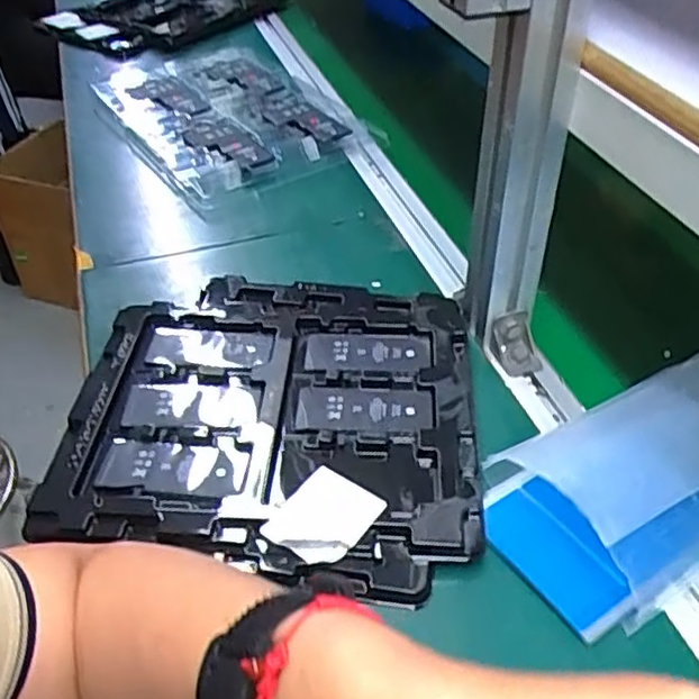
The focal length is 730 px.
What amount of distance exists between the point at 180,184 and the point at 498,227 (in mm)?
383

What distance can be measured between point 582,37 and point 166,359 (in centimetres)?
35.1

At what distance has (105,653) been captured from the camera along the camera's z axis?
0.29 m

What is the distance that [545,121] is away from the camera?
0.45 meters

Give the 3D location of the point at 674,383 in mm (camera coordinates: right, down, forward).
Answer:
(217, 23, 485)

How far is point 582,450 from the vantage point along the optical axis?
1.443ft

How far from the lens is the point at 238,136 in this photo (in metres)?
0.82

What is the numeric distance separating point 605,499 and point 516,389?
0.15 metres

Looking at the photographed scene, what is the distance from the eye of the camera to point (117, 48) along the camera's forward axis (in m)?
1.01

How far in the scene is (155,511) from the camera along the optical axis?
43.7 cm

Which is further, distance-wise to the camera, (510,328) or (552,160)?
(510,328)

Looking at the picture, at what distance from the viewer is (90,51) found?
1.03m

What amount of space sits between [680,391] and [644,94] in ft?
0.63

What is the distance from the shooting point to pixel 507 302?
1.781ft

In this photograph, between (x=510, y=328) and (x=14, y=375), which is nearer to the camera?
(x=510, y=328)

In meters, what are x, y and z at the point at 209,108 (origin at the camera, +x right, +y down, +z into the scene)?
(-0.164, -0.282, 0.849)

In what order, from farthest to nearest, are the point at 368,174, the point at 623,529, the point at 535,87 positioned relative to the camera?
the point at 368,174 → the point at 535,87 → the point at 623,529

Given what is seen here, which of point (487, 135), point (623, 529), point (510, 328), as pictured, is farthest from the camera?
point (510, 328)

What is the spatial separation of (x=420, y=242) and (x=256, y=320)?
38.1cm

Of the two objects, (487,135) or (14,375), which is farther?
(14,375)

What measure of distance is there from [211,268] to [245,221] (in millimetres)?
81

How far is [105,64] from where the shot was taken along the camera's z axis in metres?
1.00

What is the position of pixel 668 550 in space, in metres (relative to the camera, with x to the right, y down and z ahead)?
(0.176, 0.111, 0.400)
